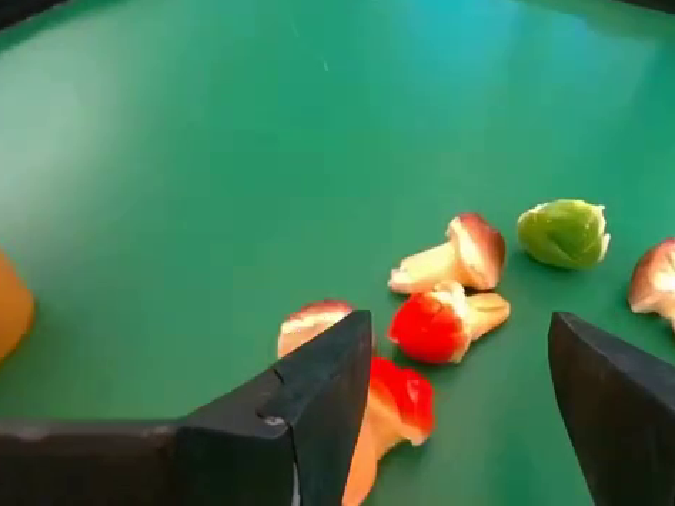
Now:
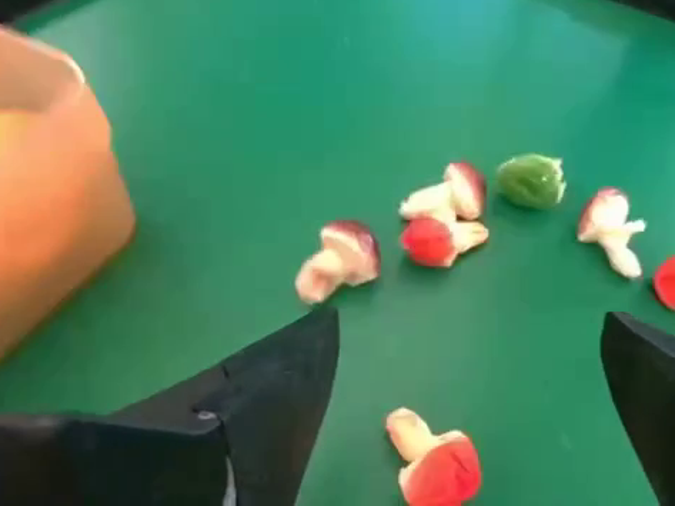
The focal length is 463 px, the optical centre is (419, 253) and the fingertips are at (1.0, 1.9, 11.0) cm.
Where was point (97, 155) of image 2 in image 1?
out of view
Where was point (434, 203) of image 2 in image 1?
[435, 271]
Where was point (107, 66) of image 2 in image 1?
[46, 118]
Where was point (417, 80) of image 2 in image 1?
[410, 111]
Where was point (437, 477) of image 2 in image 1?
out of view
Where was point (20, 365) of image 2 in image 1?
out of view
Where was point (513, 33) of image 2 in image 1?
[521, 47]
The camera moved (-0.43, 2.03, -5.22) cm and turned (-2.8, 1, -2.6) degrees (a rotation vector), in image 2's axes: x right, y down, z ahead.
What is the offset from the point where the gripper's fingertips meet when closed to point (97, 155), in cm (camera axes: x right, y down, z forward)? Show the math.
Match in image 1: out of view, so can't triangulate
Depth ≈ 14.7 cm
Right of the camera ≈ -10.4 cm
Down from the camera ≈ -3.2 cm
Offset = (right, down, depth) - fingertips = (-10.4, -3.2, 14.7) - (1.0, 1.9, 11.0) = (-11.4, -5.1, 3.7) cm
Between the fingers? no
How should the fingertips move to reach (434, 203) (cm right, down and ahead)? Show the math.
Match in image 1: (435, 271)
Lens distortion: small
With the camera's turn undone = (435, 271) rotated by (2.8, -1, 2.6) degrees = (427, 249)
Disparity in y = 249 - 203 = 46 px
Pixels from centre = 249 - 253 = -4 px
Depth = (focal length · move down - pixels from centre · move ahead) / disparity = (463 · 2.03 - (-4) · (-5.22)) / 46 = (939.89 - 20.88) / 46 = 919.01 / 46 = 20.0 cm
Right of the camera = (x - centre x) · depth / focal length = (434 - 419) · 20.0 / 463 = 0.6 cm
Down from the camera = (y - centre y) · depth / focal length = (203 - 253) · 20.0 / 463 = -2.2 cm
Offset = (right, down, depth) - fingertips = (0.6, -2.2, 20.0) - (1.0, 1.9, 11.0) = (-0.4, -4.1, 9.0) cm
Between the fingers? no
